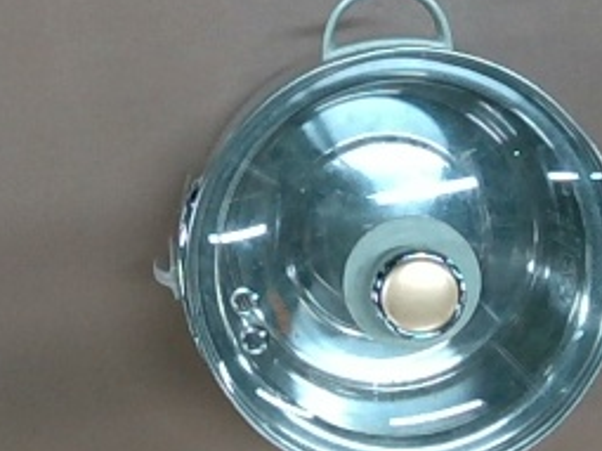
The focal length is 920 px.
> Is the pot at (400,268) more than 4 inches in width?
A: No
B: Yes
B
